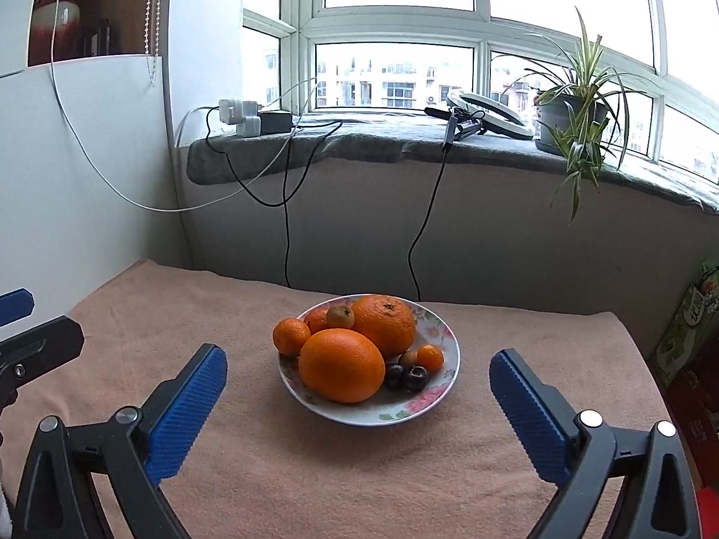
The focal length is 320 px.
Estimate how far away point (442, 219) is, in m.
0.50
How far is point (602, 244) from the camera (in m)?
0.46
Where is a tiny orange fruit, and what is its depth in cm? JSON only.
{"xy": [292, 332], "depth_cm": 28.0}
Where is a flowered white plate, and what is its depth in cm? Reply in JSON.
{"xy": [386, 407], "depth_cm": 25.8}
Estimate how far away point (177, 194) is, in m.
0.60
